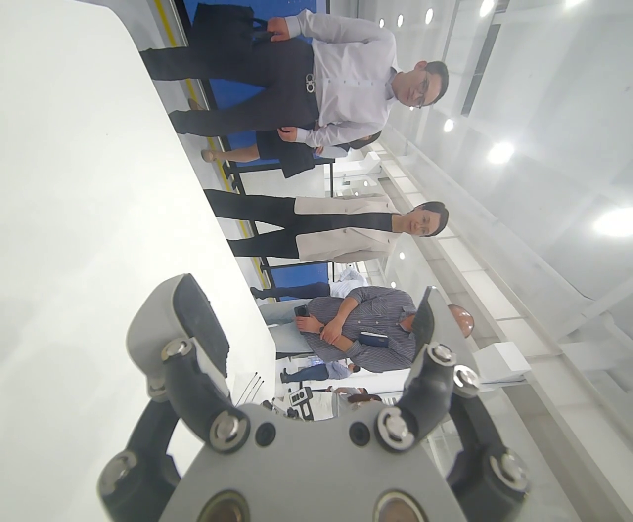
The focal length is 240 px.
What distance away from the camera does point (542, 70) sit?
188.1cm

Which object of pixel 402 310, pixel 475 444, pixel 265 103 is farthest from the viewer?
pixel 402 310

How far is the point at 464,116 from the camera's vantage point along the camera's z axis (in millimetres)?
2914

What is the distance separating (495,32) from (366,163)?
3339 millimetres

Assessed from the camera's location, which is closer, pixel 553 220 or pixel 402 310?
pixel 402 310

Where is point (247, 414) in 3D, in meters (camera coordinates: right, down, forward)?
(-0.016, 0.040, 0.063)

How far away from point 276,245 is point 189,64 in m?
0.928

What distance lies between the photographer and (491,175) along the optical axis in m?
2.700

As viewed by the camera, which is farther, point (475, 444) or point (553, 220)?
point (553, 220)

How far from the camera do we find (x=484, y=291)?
2.853 metres

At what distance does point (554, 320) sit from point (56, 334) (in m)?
3.358

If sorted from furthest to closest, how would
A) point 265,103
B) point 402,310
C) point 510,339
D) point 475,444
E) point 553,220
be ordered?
point 510,339
point 553,220
point 402,310
point 265,103
point 475,444

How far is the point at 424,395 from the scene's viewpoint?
68 millimetres

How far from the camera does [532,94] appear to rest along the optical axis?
2026 mm

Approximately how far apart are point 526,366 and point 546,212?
4.926 feet

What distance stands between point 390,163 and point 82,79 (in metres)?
5.731

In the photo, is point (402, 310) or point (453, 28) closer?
point (402, 310)

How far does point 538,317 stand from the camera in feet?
7.659

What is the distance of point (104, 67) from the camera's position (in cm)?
24.4

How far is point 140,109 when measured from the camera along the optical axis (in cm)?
30.5

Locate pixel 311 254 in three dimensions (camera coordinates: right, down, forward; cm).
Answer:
(2.7, -8.8, 125.9)

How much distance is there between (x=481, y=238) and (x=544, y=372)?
1666mm

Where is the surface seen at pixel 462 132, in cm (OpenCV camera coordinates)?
(208.9, -186.0, 300.6)
